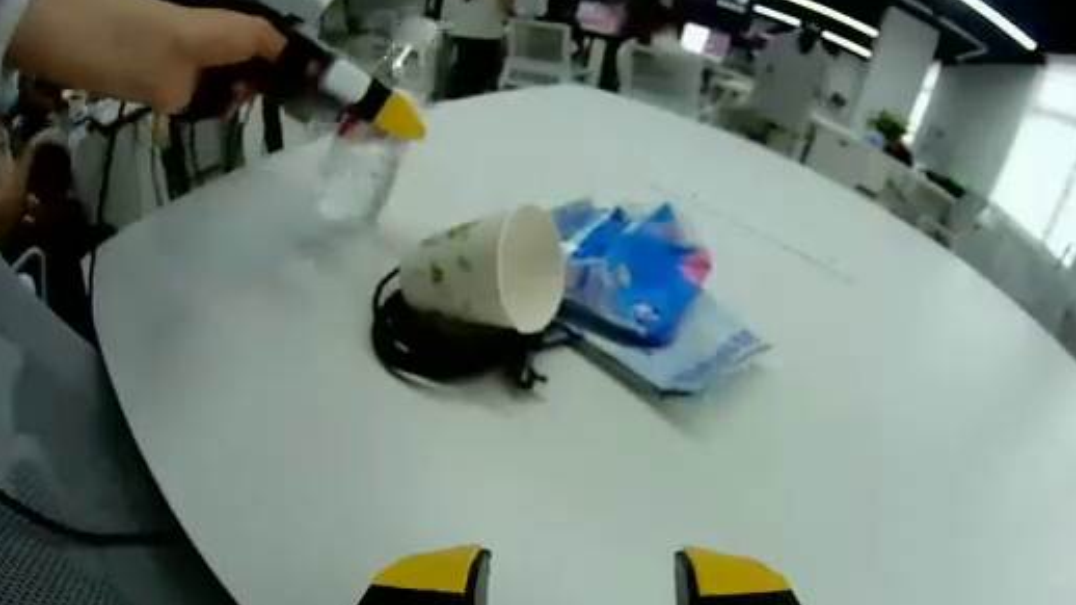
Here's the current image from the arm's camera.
- Could you tell me whether the paper cup would fit into a gap 0.93 inches wide?
- No.
- What is the real-world size of the paper cup at its longest?
- 3.8 inches.
- Tell me the distance from the viewpoint to the paper cup.
- 8.5 inches.
